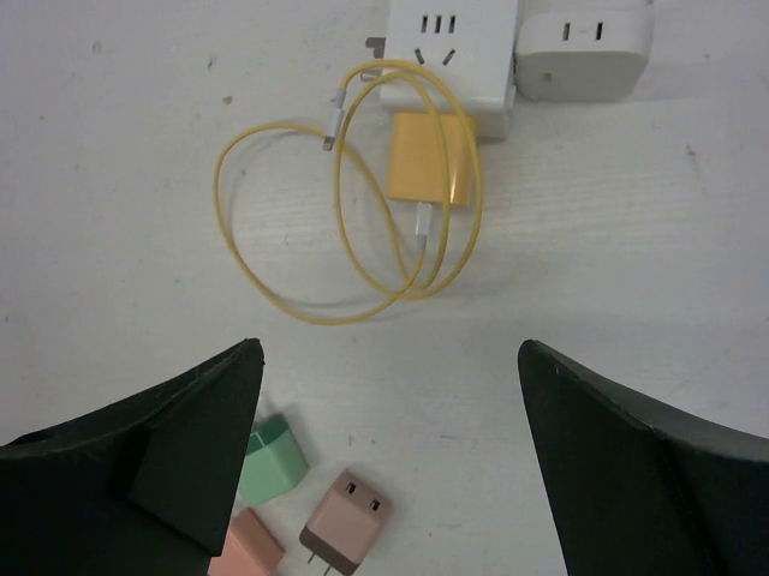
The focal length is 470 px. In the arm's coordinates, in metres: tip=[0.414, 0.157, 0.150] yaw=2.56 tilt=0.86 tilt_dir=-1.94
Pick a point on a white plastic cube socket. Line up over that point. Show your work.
White plastic cube socket: pixel (589, 54)
Where the gripper would land: (447, 317)
Offset right in the image: about 0.068 m
Offset up in the image: about 0.118 m
Image right, in the arm's axes = (cos(yaw), sin(yaw)) = (cos(2.56), sin(2.56)) = (-0.836, 0.549)
Image up, in the arm's axes = (-sin(yaw), cos(yaw)) = (-0.549, -0.836)
Move = offset right * image right + offset up * image up = 0.068 * (-0.836, 0.549) + 0.118 * (-0.549, -0.836) = (-0.122, -0.061) m
Goal = tip + move = (0.414, 0.157) + (-0.122, -0.061) = (0.292, 0.096) m
Distance to move = sqrt((-0.122)^2 + (-0.061)^2) = 0.136 m
Lined up already (within 0.02 m)? 0.136 >= 0.02, so no
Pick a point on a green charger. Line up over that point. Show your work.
Green charger: pixel (276, 467)
Where the gripper would land: (447, 317)
Offset right in the image: about -0.102 m
Offset up in the image: about -0.093 m
Image right, in the arm's axes = (cos(yaw), sin(yaw)) = (cos(2.56), sin(2.56)) = (-0.836, 0.549)
Image up, in the arm's axes = (-sin(yaw), cos(yaw)) = (-0.549, -0.836)
Move = offset right * image right + offset up * image up = -0.102 * (-0.836, 0.549) + (-0.093) * (-0.549, -0.836) = (0.136, 0.022) m
Goal = tip + move = (0.414, 0.157) + (0.136, 0.022) = (0.550, 0.179) m
Distance to move = sqrt(0.136^2 + 0.022^2) = 0.138 m
Lined up already (within 0.02 m)? 0.138 >= 0.02, so no
